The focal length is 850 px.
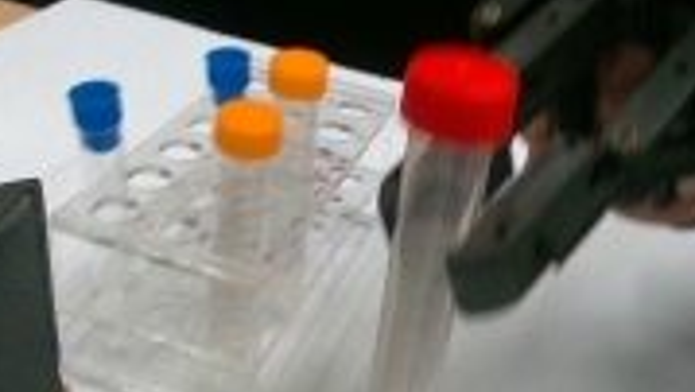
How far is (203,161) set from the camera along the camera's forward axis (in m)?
0.34

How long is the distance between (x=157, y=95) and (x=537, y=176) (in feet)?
1.27

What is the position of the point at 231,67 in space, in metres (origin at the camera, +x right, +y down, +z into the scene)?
(-0.042, -0.046, 0.303)

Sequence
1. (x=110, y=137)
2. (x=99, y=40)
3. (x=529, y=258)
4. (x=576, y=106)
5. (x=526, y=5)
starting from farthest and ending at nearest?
(x=99, y=40) > (x=110, y=137) > (x=576, y=106) > (x=526, y=5) > (x=529, y=258)

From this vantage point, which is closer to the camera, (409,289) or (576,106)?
(409,289)

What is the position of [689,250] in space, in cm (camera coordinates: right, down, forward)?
(18.2, 2.9, 44.5)

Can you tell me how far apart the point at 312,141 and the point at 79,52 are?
306 millimetres

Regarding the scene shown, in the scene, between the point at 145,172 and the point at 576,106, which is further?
the point at 145,172

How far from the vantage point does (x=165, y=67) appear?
55.5cm

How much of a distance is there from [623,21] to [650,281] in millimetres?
236

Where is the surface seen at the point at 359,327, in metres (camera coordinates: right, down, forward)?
(0.005, 0.057, 0.366)

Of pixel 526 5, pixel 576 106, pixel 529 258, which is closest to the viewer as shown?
pixel 529 258

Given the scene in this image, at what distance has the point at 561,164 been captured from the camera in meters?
0.17

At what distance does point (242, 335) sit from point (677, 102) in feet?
0.57

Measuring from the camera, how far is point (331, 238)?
1.354 feet

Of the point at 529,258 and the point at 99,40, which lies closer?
the point at 529,258

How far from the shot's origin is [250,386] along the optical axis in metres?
0.32

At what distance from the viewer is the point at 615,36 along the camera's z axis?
0.22 metres

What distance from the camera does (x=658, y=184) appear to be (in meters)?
0.18

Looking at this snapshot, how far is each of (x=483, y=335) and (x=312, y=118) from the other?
0.13m

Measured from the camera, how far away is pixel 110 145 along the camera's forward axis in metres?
0.28

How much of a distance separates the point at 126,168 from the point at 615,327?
0.23 m

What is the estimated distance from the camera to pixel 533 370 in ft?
1.17
